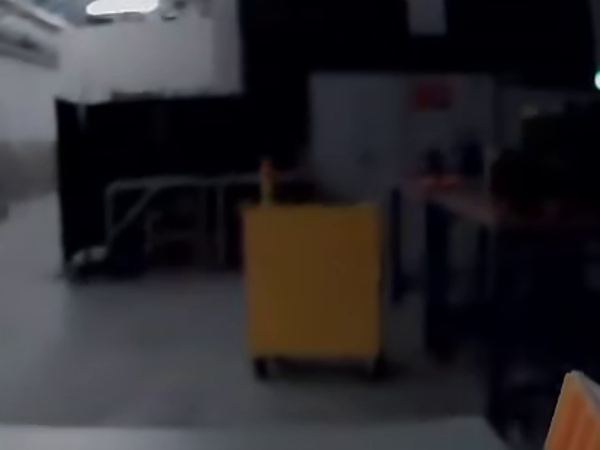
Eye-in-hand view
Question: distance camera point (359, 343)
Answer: 4.20 metres.

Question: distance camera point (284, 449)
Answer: 1.11 metres.

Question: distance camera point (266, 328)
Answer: 4.28 metres.

